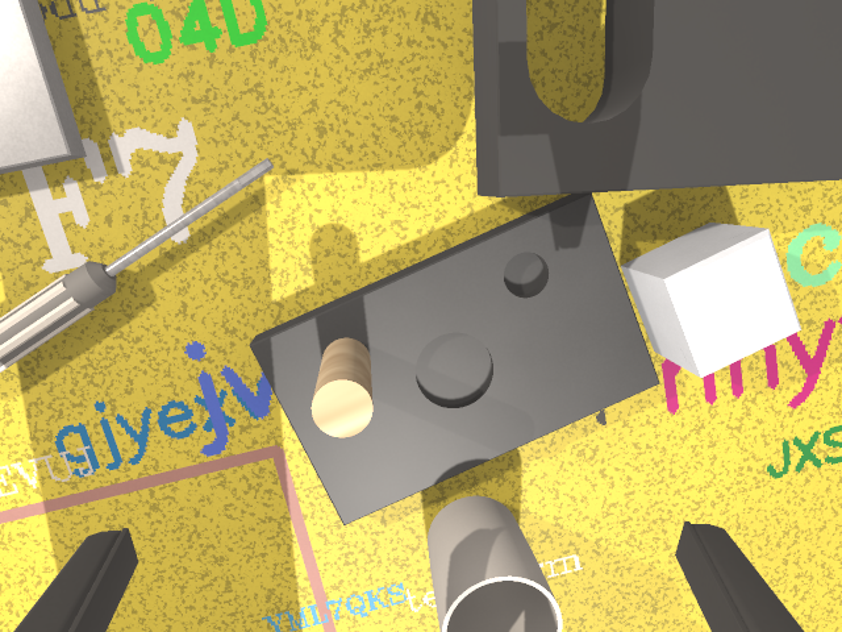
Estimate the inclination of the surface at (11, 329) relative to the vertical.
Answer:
82 deg
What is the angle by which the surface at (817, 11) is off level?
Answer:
0 deg
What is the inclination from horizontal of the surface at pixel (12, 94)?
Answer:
0 deg
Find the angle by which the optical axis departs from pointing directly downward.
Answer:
13 deg
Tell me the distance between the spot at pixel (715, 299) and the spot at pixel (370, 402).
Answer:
4 inches
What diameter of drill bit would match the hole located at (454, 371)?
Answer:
1 inch
